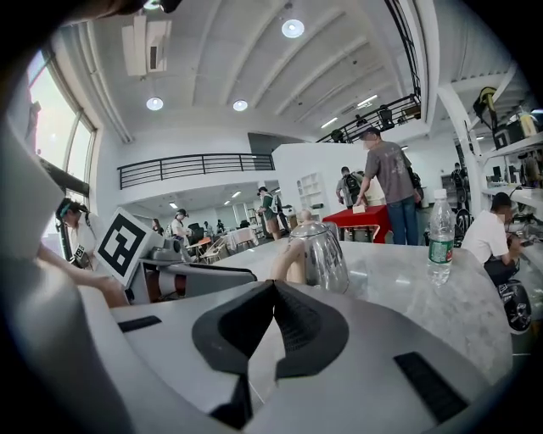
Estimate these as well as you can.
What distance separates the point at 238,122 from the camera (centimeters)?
457.4 centimeters

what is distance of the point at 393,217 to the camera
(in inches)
44.2 inches

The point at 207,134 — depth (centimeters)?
398.7 centimeters

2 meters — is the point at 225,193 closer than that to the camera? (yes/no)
no

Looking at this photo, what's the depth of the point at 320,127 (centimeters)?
670.7 centimeters

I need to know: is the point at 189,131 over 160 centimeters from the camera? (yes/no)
yes

